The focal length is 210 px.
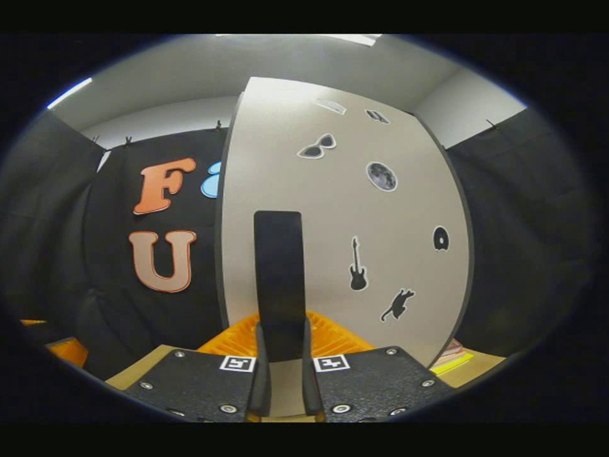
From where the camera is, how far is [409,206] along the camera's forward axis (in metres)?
0.208

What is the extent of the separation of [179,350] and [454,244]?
30.8cm

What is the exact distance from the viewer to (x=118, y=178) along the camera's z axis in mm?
655

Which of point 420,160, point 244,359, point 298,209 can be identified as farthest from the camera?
point 420,160

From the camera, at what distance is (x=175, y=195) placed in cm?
72.3

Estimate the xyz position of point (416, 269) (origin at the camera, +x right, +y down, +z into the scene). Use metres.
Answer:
(0.124, 0.049, 0.194)

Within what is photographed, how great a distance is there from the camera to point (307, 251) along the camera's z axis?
0.160 meters

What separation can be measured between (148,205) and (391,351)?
0.942 m

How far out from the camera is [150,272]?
0.624 meters

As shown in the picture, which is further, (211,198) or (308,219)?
(211,198)

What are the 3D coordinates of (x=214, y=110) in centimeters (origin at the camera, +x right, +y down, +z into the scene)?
(-72.4, -114.7, 131.6)

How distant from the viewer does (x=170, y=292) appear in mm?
633

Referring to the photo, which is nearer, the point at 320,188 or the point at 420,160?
the point at 320,188

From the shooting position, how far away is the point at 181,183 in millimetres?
742

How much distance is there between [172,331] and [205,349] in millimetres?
824

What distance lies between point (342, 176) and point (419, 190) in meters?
0.112

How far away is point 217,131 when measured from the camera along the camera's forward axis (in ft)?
2.875

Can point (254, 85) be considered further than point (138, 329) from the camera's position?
No

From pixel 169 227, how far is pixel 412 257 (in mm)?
829

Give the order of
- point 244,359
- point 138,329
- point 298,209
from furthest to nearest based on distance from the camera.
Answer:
1. point 138,329
2. point 298,209
3. point 244,359

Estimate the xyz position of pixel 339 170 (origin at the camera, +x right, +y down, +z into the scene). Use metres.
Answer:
(0.035, -0.065, 0.190)

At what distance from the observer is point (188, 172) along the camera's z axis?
2.512 ft

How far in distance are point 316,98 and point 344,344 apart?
297 mm
